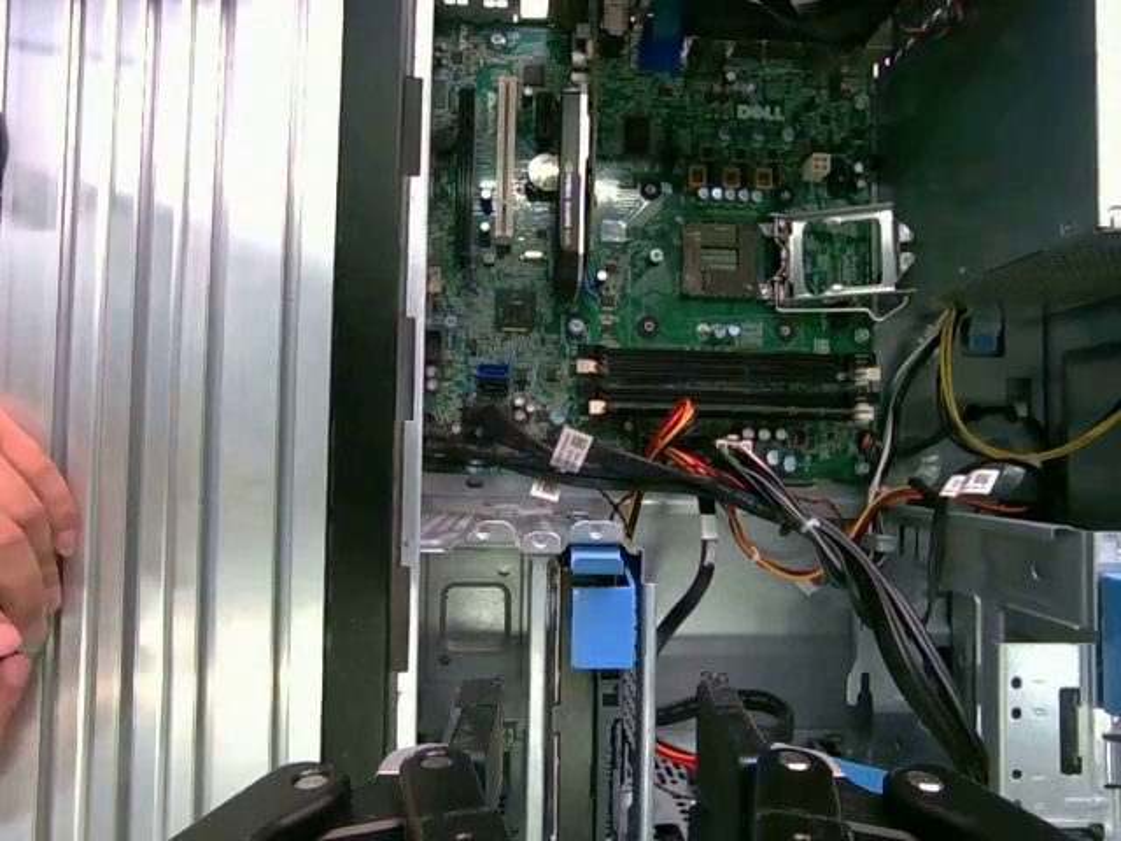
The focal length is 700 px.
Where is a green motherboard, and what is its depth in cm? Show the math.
Position in the image: (741, 139)
Endpoints: (646, 430), (656, 73)
Size in pixels = √((656 − 646)² + (430 − 73)²) = 357 px
Real size ≈ 19.5 cm
Distance from the camera = focal length × real size / size in pixels = 700 × 19.5 / 357 = 38.2 cm
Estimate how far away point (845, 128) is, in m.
0.38
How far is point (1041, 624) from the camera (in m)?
0.25
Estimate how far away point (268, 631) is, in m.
0.37
